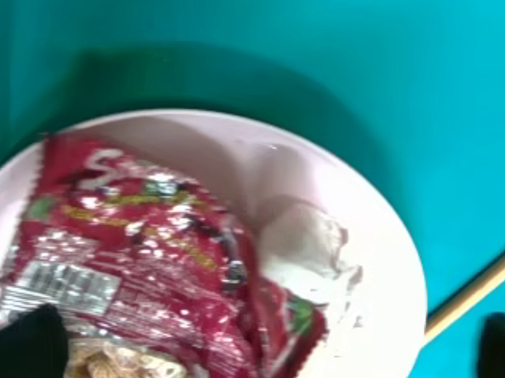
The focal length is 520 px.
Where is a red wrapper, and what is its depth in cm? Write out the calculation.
Position in the image: (133, 252)
Opposite edges: (24, 215), (323, 333)
Size in the image = sqrt((323 - 24)^2 + (333 - 215)^2) = 321 px
Actual size ≈ 11.0 cm
Distance = focal length * actual size / size in the image = 520 * 11.0 / 321 = 17.8 cm
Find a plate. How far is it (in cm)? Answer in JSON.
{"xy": [260, 166], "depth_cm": 18.4}
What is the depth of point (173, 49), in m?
0.177
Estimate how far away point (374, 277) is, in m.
0.199
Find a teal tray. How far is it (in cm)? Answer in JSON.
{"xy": [464, 16], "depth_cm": 17.5}
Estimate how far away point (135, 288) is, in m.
0.188
